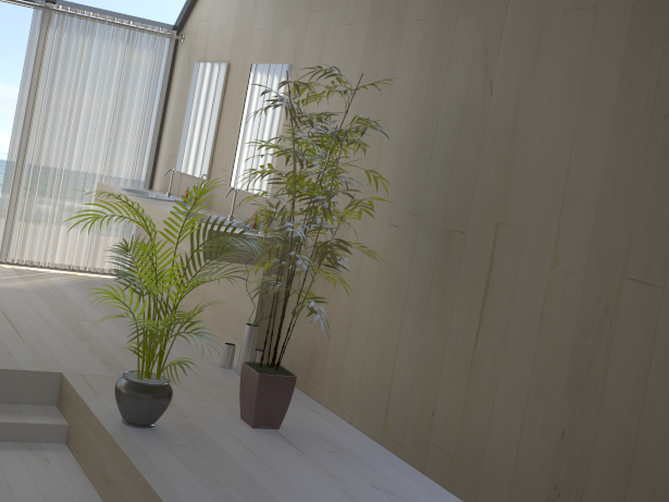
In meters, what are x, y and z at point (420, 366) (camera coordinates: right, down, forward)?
(0.39, 0.52, 4.58)

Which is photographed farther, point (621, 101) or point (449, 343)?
point (449, 343)

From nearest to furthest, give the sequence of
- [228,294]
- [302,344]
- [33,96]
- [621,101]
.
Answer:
1. [621,101]
2. [302,344]
3. [228,294]
4. [33,96]

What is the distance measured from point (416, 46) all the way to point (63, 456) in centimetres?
262

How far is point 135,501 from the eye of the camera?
3765 mm

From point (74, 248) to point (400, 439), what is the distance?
3.96 metres

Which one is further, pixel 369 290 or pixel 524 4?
pixel 369 290

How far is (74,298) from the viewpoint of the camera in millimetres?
6743

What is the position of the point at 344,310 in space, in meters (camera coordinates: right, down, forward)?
(0.05, 0.31, 5.19)

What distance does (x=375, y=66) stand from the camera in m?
5.17

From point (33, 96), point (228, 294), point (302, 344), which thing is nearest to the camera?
point (302, 344)

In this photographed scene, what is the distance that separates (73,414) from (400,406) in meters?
1.55

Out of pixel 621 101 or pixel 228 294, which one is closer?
pixel 621 101

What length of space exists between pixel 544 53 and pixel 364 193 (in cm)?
140

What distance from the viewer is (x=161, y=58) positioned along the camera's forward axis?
25.4 ft

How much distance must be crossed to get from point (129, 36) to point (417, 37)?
353 cm

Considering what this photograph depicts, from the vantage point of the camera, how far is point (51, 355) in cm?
515

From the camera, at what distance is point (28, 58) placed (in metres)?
7.24

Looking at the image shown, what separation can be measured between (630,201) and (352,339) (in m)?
1.90

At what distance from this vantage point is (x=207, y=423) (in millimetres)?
4549

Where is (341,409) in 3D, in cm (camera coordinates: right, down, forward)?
(3, 81, 512)

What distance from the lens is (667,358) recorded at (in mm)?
3406

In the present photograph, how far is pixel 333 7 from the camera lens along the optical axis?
18.5 ft
